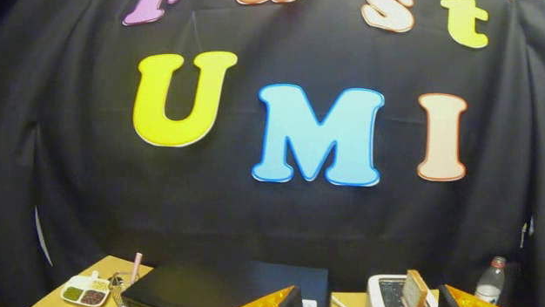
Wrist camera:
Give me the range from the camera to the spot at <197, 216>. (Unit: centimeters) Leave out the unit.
72

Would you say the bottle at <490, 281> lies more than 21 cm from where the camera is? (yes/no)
Yes

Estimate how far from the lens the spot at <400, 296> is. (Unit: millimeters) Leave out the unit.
378

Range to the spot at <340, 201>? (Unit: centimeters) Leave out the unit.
67

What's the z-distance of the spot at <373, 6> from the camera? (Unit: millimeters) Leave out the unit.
665

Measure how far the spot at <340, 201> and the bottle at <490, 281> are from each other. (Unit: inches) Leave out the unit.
17

